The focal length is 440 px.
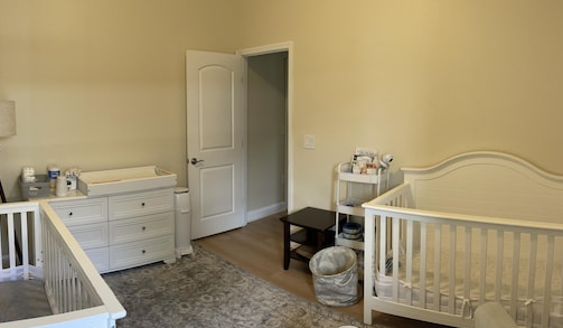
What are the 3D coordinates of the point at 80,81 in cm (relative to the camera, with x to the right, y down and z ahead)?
(-171, -70, 366)

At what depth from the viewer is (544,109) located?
2.89 m

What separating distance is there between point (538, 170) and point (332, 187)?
1.58m

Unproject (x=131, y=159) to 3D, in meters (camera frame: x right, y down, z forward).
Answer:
(-1.40, -0.04, 4.03)

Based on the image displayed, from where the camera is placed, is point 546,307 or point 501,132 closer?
point 546,307

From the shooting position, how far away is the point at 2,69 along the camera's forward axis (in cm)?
329

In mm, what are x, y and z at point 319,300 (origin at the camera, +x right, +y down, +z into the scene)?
(265, 958, 3046)

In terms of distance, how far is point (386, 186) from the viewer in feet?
11.6

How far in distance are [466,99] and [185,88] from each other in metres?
2.55

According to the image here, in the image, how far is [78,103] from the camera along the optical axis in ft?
12.0

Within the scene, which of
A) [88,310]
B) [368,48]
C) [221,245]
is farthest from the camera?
[221,245]

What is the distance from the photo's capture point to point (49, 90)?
138 inches

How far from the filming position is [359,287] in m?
3.27

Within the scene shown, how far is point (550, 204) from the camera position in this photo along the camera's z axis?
2842mm

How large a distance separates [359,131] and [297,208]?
3.23 ft

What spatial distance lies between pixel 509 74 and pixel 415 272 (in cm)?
145

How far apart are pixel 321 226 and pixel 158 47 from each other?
2.26 metres

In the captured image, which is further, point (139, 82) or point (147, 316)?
point (139, 82)

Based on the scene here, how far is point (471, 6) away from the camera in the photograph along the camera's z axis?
10.1 feet

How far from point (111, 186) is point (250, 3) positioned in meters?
2.36

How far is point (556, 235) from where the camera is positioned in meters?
2.20

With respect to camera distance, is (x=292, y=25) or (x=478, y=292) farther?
(x=292, y=25)

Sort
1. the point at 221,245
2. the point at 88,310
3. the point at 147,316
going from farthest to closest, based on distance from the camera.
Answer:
the point at 221,245 → the point at 147,316 → the point at 88,310
